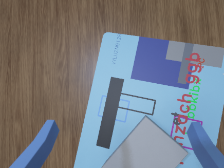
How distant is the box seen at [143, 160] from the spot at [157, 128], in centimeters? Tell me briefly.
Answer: Around 4.7 centimeters.
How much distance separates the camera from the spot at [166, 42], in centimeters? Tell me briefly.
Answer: 23.3 centimeters from the camera.
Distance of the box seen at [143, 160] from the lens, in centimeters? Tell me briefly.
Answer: Around 18.5 centimeters.
